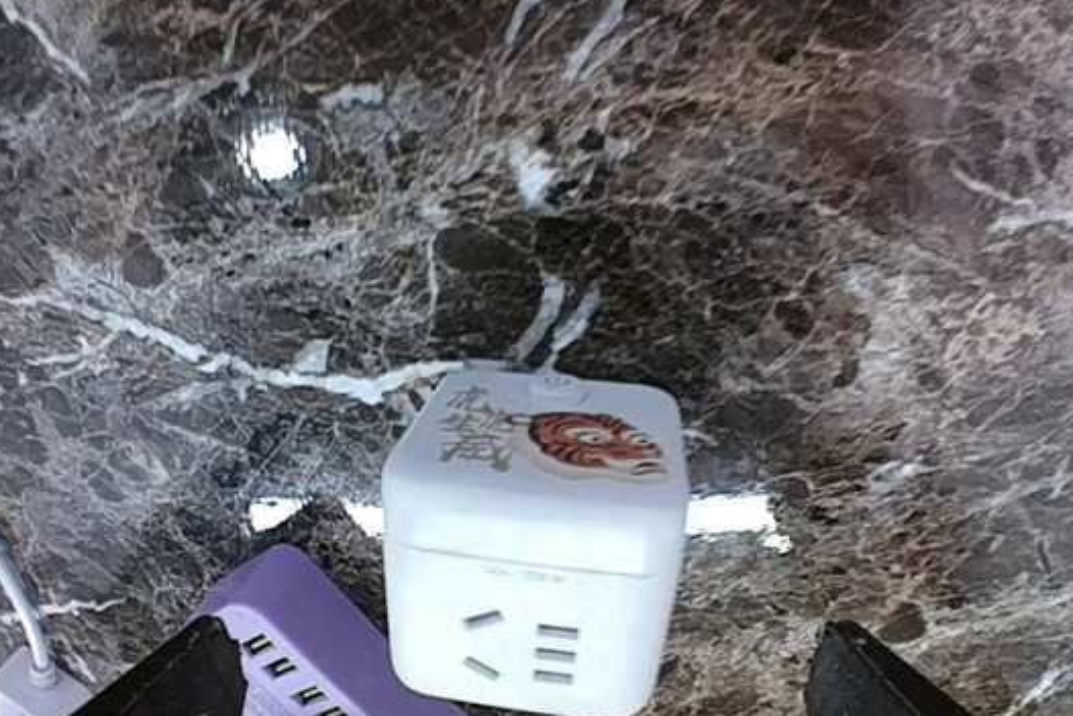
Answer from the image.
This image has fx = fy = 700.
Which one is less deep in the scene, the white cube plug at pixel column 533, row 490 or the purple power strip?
white cube plug
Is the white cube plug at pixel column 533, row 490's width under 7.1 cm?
Yes
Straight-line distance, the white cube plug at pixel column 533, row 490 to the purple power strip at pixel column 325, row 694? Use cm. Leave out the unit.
11.7
